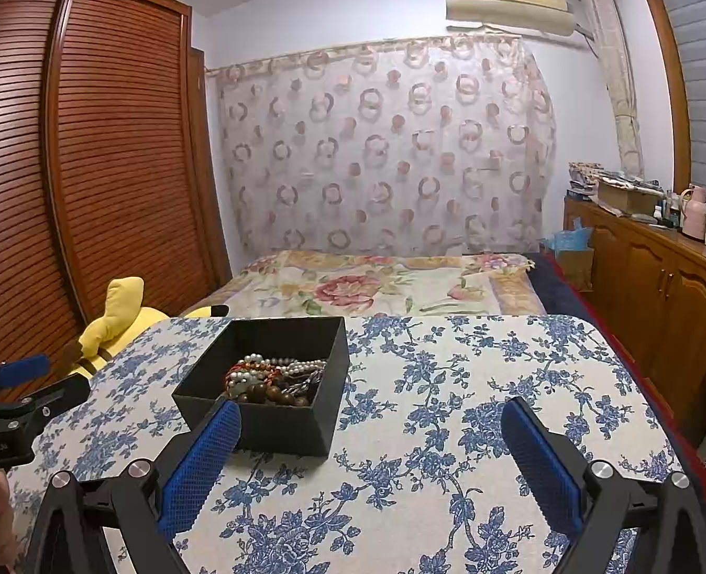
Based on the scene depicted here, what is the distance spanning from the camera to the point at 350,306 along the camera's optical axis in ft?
3.626

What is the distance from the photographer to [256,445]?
0.232m

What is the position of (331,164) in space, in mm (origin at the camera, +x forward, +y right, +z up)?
(2056, -151, 822)

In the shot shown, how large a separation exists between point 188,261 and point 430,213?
1.501 meters

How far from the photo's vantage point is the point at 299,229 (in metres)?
2.263

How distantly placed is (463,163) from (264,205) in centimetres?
139.9

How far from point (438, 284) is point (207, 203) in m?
1.124

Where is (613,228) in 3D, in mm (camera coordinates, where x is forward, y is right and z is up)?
(1256, 1341, 338)

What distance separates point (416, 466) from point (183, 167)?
1416 mm

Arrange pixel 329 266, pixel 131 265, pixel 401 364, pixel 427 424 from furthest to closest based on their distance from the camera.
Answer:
pixel 329 266 → pixel 131 265 → pixel 401 364 → pixel 427 424

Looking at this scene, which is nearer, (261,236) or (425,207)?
(425,207)

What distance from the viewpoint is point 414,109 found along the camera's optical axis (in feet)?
5.998

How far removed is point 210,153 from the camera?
2.032m

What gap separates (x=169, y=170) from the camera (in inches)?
43.66

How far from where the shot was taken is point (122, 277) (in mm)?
889

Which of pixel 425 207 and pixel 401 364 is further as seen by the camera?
pixel 425 207

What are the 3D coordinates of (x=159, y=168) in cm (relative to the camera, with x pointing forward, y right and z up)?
(104.3, -76.1, 47.8)

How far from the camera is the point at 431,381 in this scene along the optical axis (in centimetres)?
29.4

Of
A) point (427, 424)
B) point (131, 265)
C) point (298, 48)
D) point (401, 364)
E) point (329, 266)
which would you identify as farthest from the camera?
point (298, 48)

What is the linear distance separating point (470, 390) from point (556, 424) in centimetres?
8.9

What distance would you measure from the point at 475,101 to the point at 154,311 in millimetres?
2048

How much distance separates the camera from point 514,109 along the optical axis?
65.65 inches

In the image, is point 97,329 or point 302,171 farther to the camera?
point 302,171
